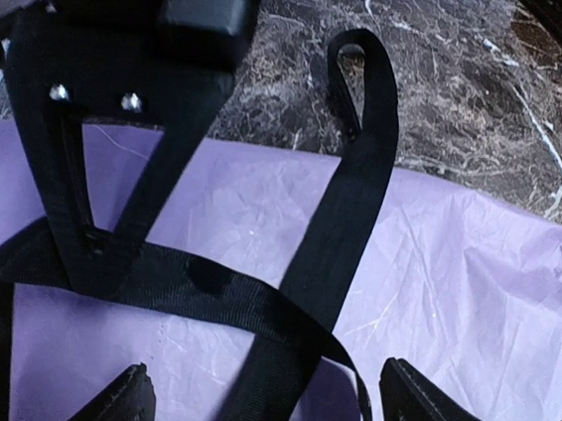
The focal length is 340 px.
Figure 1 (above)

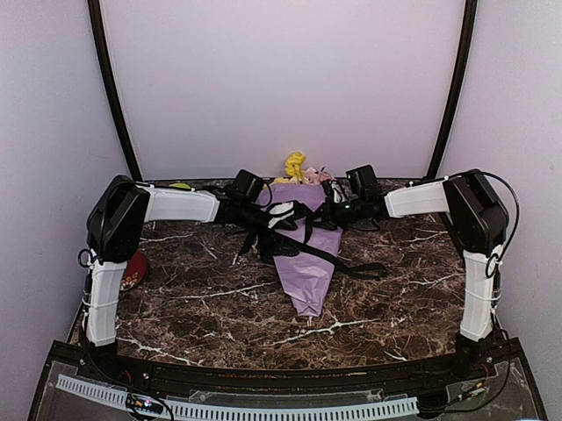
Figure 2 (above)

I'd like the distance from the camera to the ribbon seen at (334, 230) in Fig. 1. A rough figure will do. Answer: roughly 14 centimeters
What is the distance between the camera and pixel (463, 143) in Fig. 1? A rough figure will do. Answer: roughly 21 centimeters
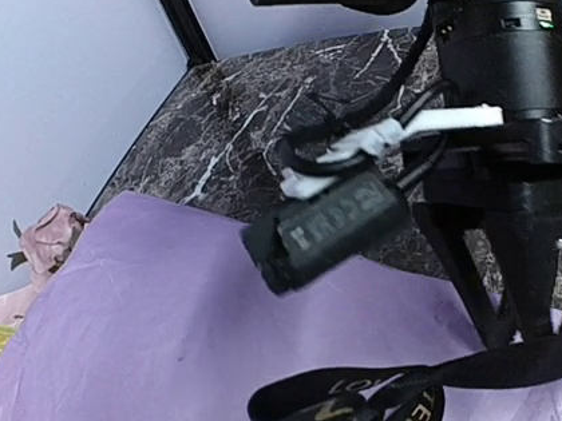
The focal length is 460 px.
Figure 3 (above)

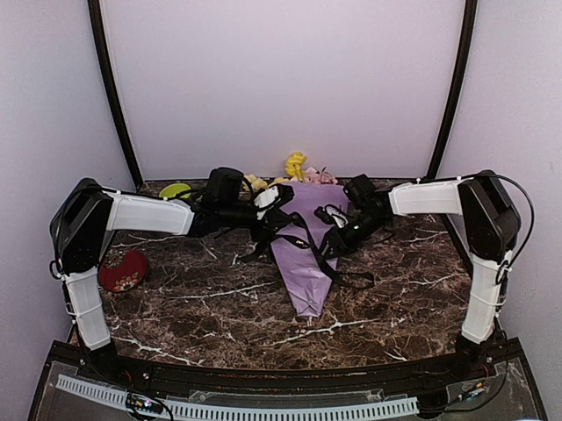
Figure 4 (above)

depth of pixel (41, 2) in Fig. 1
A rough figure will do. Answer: roughly 6 centimeters
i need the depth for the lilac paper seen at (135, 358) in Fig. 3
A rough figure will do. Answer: roughly 22 centimeters
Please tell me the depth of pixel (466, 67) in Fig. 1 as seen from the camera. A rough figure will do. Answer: roughly 25 centimeters
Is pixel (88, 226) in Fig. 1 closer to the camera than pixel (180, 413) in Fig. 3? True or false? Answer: true
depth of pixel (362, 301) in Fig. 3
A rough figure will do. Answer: roughly 23 centimeters
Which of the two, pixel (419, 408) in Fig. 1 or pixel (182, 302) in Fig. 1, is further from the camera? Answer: pixel (182, 302) in Fig. 1
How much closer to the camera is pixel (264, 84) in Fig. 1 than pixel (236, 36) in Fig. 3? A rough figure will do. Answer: 45 centimeters
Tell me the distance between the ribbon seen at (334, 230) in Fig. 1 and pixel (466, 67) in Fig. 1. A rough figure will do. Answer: roughly 22 centimeters
